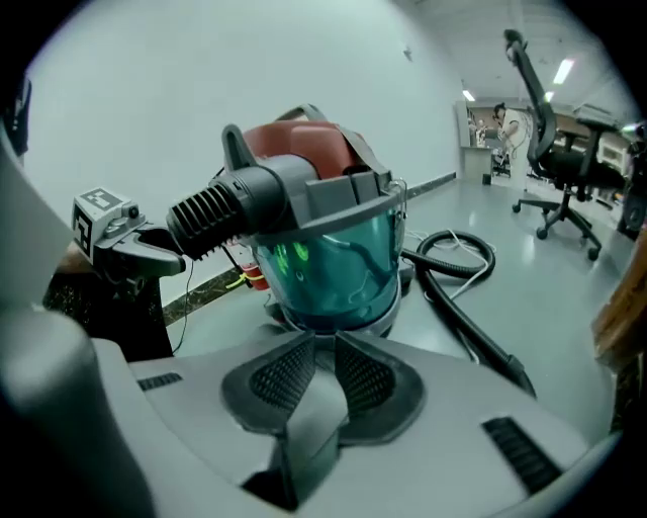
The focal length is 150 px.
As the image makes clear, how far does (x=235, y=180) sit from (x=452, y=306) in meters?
0.463

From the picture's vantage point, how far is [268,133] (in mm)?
145

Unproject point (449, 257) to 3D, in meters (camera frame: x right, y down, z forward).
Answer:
(0.459, 0.007, 0.465)

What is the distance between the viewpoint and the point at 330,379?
0.273 meters

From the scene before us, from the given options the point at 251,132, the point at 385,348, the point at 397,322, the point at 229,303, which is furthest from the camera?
the point at 229,303

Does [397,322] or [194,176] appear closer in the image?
[397,322]

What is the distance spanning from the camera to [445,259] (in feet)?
1.526

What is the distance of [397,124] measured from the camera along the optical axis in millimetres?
758

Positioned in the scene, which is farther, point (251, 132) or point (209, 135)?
point (209, 135)

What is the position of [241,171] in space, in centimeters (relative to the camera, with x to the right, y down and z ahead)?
(-7.4, -7.7, 11.9)

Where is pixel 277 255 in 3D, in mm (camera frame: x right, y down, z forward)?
(-56, 0, 184)

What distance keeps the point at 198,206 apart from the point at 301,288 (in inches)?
6.11

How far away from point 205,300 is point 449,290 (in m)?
0.958

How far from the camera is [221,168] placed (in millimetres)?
440

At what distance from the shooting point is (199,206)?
0.307ft

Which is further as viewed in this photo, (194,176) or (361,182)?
(194,176)

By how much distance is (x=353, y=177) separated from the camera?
0.160 meters

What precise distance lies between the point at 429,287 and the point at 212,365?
476 mm

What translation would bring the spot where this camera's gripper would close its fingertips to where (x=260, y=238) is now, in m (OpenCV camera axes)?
(-0.065, -0.073, 0.060)

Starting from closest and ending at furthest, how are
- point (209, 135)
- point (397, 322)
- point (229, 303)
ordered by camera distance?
point (397, 322) → point (209, 135) → point (229, 303)

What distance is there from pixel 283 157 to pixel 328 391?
402mm

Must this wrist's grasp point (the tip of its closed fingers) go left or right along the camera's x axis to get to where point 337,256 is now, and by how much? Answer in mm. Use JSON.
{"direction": "right", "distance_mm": 24}

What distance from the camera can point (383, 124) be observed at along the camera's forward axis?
2.340 ft

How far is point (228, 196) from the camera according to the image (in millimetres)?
108

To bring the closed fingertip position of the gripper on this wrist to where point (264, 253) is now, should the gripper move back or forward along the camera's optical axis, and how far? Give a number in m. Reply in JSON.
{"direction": "forward", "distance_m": 0.084}

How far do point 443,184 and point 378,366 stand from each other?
1832mm

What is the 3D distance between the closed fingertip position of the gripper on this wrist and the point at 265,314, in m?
0.457
